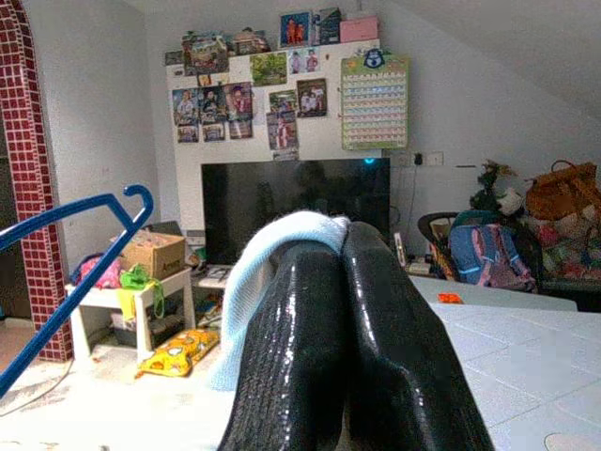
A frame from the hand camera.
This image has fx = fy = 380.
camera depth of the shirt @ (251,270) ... 3.8 inches
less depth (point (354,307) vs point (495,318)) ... point (354,307)
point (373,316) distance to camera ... 2.5 inches
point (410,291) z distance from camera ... 2.8 inches
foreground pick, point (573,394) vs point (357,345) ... point (357,345)
